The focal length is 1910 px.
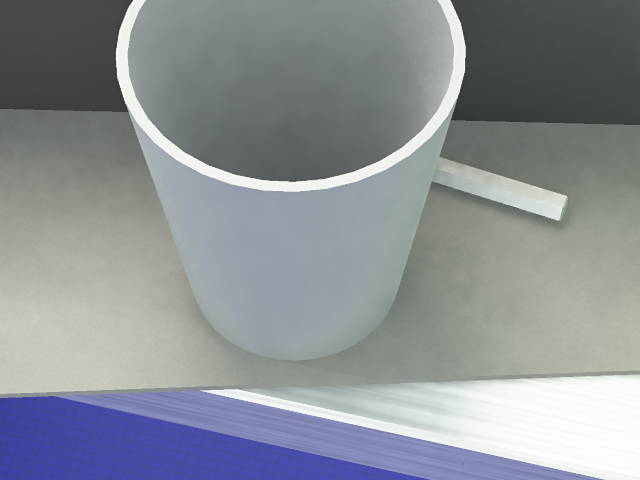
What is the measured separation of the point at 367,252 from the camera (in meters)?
0.515

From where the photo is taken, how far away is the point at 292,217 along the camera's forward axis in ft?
1.591

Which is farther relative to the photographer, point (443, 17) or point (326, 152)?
point (326, 152)

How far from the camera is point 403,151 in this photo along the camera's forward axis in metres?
0.480

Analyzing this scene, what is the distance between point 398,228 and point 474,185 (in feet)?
0.272

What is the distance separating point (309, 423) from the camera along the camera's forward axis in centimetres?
56.5

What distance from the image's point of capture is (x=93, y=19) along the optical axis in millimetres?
582

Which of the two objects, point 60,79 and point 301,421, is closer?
point 301,421

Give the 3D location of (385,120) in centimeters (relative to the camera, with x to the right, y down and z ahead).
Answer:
(1.9, -3.5, 55.9)

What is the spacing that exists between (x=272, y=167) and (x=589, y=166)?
102 millimetres

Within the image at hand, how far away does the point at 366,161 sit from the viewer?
577mm

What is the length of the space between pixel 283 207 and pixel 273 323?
7.1 cm

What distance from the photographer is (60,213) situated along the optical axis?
0.597 m

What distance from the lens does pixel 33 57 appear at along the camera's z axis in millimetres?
598

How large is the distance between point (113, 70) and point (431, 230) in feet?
0.368

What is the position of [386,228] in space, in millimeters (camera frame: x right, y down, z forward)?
(18, -3, 510)

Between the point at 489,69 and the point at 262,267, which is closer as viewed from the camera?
the point at 262,267
